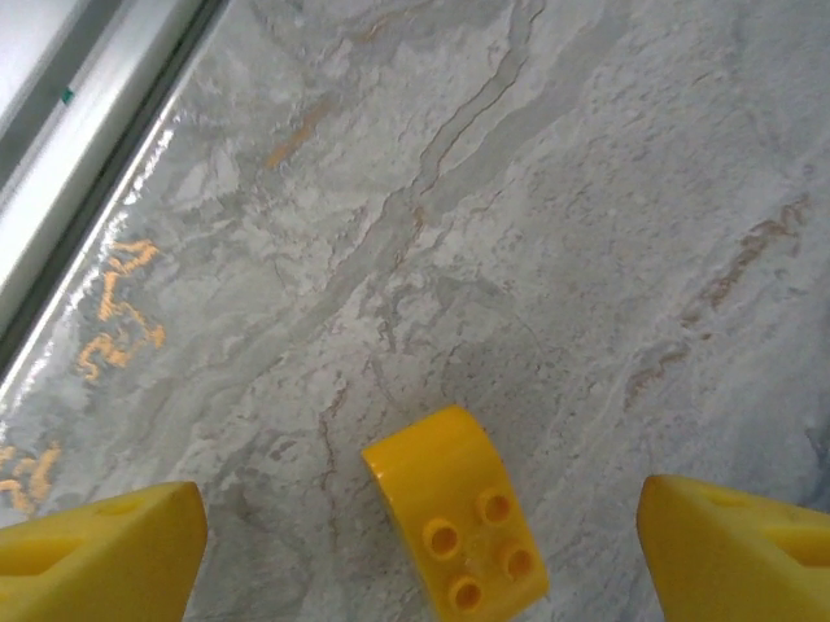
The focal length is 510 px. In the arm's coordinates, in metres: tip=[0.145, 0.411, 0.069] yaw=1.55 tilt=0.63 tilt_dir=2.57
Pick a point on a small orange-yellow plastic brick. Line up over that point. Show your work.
Small orange-yellow plastic brick: at (438, 472)
Spot straight below the gripper: (358, 455)
Offset right in the image ≈ 0.019 m
Offset up in the image ≈ -0.004 m
Image right, in the arm's axes = (cos(yaw), sin(yaw)) = (cos(1.55), sin(1.55)) = (0.021, 1.000)
Image up, in the arm's axes = (-sin(yaw), cos(yaw)) = (-1.000, 0.021)
Move = offset right × image right + offset up × image up = 0.019 × (0.021, 1.000) + (-0.004) × (-1.000, 0.021) = (0.004, 0.019) m
New position = tip + move = (0.145, 0.411) + (0.004, 0.019) = (0.149, 0.430) m
Length of the move = √(0.004² + 0.019²) = 0.019 m
Lined up before moving (within 0.02 m)? 0.019 < 0.02, so yes
